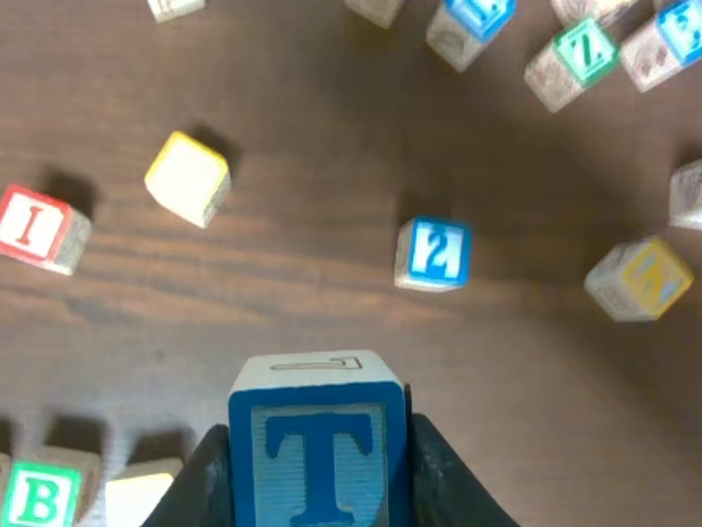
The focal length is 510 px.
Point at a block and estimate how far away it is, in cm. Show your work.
Location: (40, 231)
Endpoints: (27, 262), (52, 198)
Span in the image = √((52 − 27)² + (262 − 198)²) = 69 px
True span ≈ 3.2 cm
Depth = focal length × true span ÷ span in the image = 510 × 3.2 ÷ 69 = 23.7 cm
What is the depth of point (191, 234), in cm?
27.1
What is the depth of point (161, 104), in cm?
27.7
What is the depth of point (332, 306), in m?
0.274
